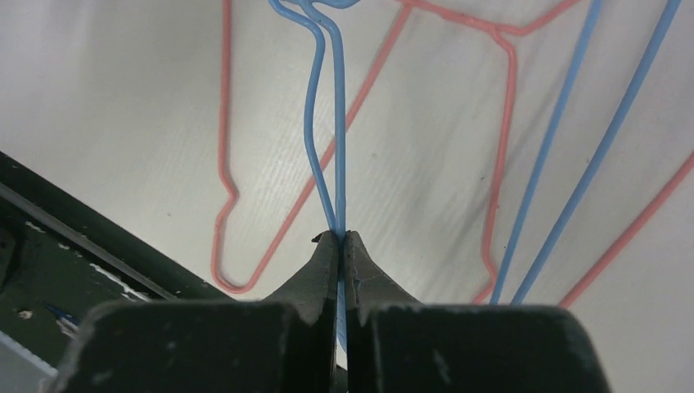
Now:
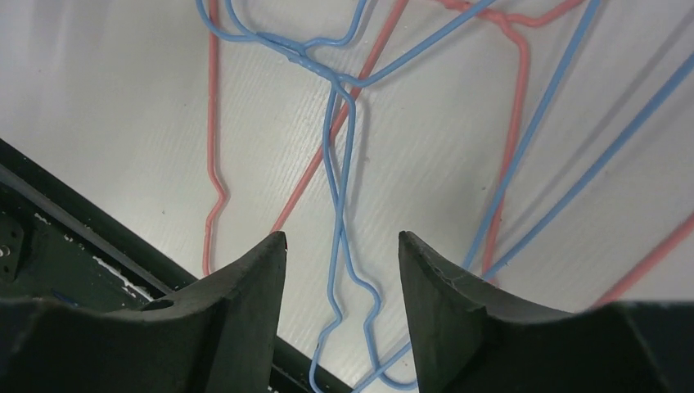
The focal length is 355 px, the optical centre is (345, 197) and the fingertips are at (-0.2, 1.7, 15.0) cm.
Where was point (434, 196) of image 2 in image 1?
[438, 187]
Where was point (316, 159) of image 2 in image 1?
[326, 156]
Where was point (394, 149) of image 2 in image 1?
[400, 146]
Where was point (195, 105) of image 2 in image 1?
[204, 108]
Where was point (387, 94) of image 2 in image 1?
[392, 96]
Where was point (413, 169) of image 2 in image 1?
[418, 163]
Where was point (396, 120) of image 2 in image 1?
[401, 120]
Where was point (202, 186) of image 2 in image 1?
[211, 187]
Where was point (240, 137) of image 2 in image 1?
[251, 137]
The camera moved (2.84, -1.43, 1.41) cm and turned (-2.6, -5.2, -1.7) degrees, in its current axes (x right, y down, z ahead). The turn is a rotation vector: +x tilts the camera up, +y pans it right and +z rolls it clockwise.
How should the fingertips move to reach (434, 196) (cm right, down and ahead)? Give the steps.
In image 1: (438, 187)
Lens distortion: small
Without the rotation = (438, 187) rotated by (2.6, 5.2, 1.7) degrees = (474, 174)
Parallax in x = 474 - 434 = 40 px
Pixels from centre = 474 - 345 = 129 px
Depth = (focal length * move right - pixels from centre * move ahead) / parallax = (355 * 2.84 - 129 * 1.41) / 40 = (1008.2 - 181.89) / 40 = 826.31 / 40 = 20.7 cm
Right of the camera = (x - centre x) * depth / focal length = (434 - 345) * 20.7 / 355 = 5.2 cm
Down from the camera = (y - centre y) * depth / focal length = (196 - 197) * 20.7 / 355 = -0.1 cm
Offset = (right, down, depth) - fingertips = (5.2, -0.1, 20.7) - (-0.2, 1.7, 15.0) = (5.4, -1.8, 5.7) cm
Between the fingers? no
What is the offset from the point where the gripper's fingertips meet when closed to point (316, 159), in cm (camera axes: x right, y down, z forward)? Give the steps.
In image 1: (326, 156)
Lens distortion: small
Without the rotation = (326, 156) rotated by (2.6, 5.2, 1.7) degrees = (360, 140)
Parallax in x = 360 - 316 = 44 px
Pixels from centre = 360 - 345 = 15 px
Depth = (focal length * move right - pixels from centre * move ahead) / parallax = (355 * 2.84 - 15 * 1.41) / 44 = (1008.2 - 21.15) / 44 = 987.05 / 44 = 22.4 cm
Right of the camera = (x - centre x) * depth / focal length = (316 - 345) * 22.4 / 355 = -1.8 cm
Down from the camera = (y - centre y) * depth / focal length = (159 - 197) * 22.4 / 355 = -2.4 cm
Offset = (right, down, depth) - fingertips = (-1.8, -2.4, 22.4) - (-0.2, 1.7, 15.0) = (-1.6, -4.1, 7.4) cm
Between the fingers? no
